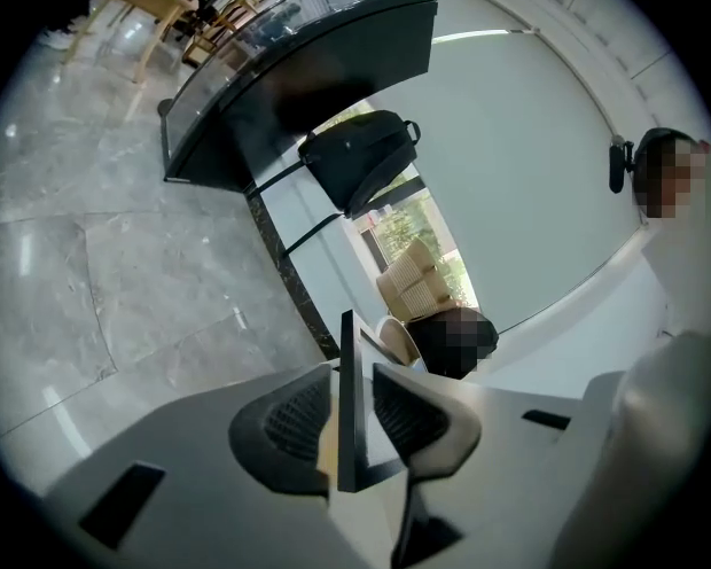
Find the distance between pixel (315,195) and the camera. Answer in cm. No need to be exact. About 67 centimetres
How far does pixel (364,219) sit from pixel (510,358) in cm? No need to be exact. About 98 centimetres
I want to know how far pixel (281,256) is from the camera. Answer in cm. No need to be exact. About 75 centimetres
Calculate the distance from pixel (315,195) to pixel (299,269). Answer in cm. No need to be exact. About 33 centimetres
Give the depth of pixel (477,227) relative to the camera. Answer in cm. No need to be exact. About 72 centimetres
